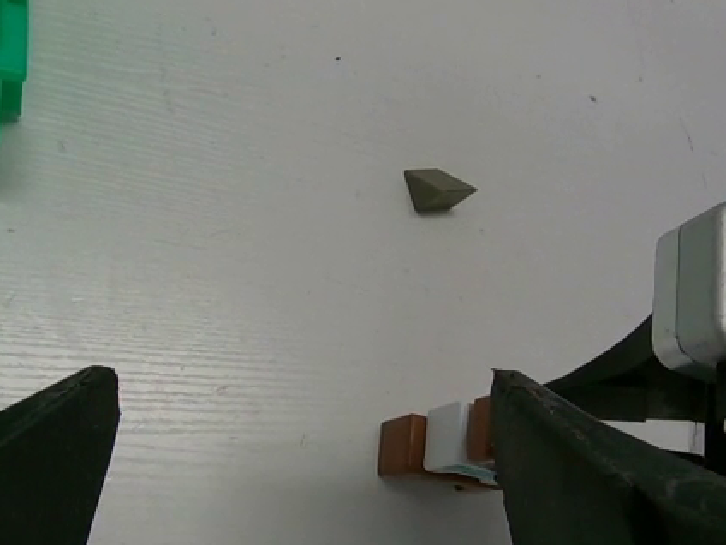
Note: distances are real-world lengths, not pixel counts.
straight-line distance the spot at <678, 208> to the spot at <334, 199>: 314mm
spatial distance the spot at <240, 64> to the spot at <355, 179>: 95mm
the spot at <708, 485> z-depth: 83mm
